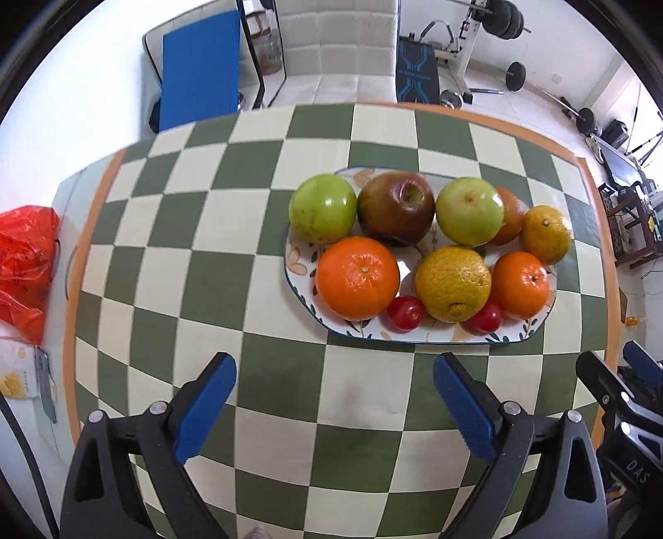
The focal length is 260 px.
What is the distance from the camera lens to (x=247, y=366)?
218 mm

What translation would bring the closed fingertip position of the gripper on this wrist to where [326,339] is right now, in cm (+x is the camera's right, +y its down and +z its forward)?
(-0.6, 1.8, 9.0)

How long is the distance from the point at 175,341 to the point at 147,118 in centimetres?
95.1

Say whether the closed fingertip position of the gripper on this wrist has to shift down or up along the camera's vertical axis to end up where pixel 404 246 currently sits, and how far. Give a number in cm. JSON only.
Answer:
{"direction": "up", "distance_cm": 6.4}

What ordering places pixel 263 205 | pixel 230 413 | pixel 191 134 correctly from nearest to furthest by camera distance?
pixel 230 413
pixel 263 205
pixel 191 134

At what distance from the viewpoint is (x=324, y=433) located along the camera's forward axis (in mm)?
202

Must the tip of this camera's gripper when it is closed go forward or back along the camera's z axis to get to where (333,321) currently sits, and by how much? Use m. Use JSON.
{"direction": "forward", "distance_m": 0.066}

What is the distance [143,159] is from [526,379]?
0.60 meters

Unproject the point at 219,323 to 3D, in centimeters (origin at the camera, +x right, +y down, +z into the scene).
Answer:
(-11.2, 4.2, 22.8)

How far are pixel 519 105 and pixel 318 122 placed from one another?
201.7 centimetres

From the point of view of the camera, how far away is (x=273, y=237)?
0.24 meters

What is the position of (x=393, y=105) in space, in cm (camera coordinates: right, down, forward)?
(8.1, -23.7, 27.9)

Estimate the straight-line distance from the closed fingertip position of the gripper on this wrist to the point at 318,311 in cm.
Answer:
6.9

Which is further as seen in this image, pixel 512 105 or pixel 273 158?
pixel 512 105

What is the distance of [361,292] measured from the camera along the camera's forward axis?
6.81 inches

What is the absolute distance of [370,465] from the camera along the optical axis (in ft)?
0.63

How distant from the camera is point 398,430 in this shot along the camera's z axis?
19.8 centimetres

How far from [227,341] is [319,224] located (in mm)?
142

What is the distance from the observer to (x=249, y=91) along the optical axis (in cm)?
70.6

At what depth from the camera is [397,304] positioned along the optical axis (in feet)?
0.62

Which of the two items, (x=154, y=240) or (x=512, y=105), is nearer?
(x=154, y=240)

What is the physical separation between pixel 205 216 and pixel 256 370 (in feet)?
0.58

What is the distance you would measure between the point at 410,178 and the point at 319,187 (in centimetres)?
7.1

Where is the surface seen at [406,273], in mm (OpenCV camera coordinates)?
(65, -6, 221)

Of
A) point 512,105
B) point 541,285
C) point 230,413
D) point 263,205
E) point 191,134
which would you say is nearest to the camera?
point 541,285

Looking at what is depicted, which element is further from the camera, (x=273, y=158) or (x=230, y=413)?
(x=273, y=158)

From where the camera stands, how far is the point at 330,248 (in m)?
0.18
